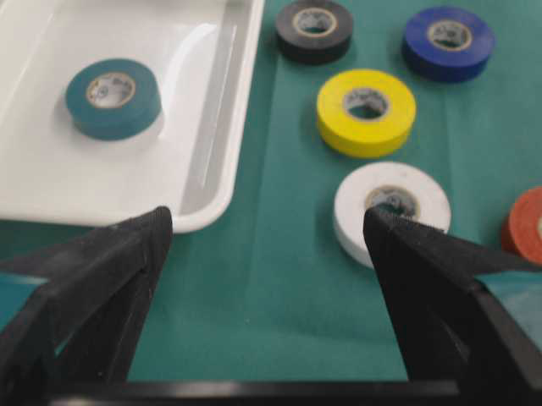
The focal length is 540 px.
Say the depth of the spot at x=129, y=347. Answer in cm. Leave out the unit. 13.4
Measure how far the spot at x=450, y=114 and the spot at x=116, y=204 are from each other. Answer in cm. Leave out the unit. 26.9
Next: the spot at x=146, y=372 or the spot at x=116, y=204, which is closer to the camera? spot at x=146, y=372
What distance separates the spot at x=458, y=87 from the spot at x=129, y=347 in cm? Leave out the unit. 39.2
Tell me how far into the scene the spot at x=47, y=166 sits, measured from the camera. Answer in cm. Leave out the unit. 40.8
From where this photo was taken, how far away is the spot at x=450, y=114 in cm? Leave out the unit. 43.1
